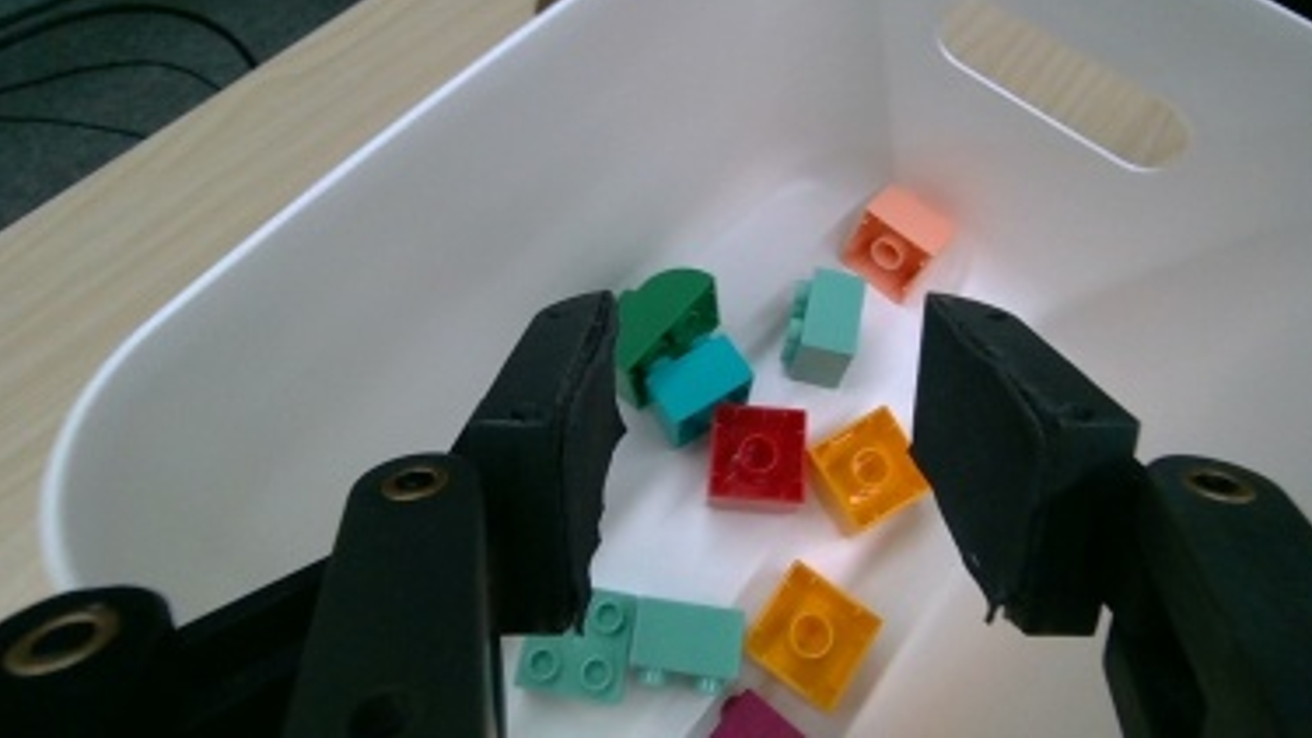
A grasp on the red brick requires a jaw opening of about 3.3 centimeters.
Measured from the camera, the red brick is 25.4 centimeters away.
